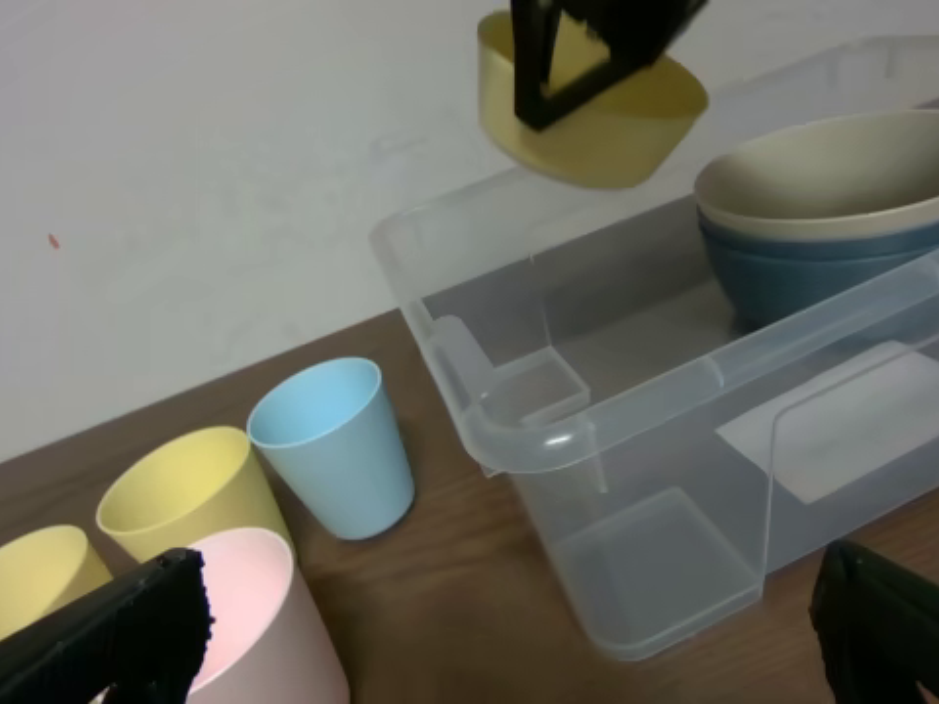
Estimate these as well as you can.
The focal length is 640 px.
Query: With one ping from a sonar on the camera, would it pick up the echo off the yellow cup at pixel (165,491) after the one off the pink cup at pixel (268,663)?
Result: yes
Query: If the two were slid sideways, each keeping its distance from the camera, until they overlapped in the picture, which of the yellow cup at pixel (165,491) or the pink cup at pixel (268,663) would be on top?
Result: the pink cup
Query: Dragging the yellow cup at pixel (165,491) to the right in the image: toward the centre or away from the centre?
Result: toward the centre
